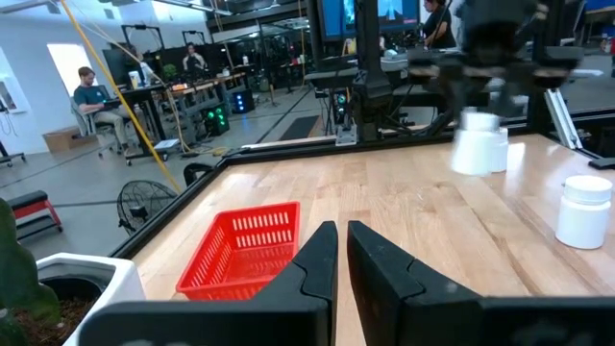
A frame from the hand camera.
Which side of centre would the round white cap located at (588,188) appear on in a copy of this photo wrongly mirrored left-to-right once, left or right?
a. right
b. left
b.
If the gripper moved right, as seen from its wrist camera, would that carry it toward the round white cap located at (588,188)?
a. yes
b. no
a.
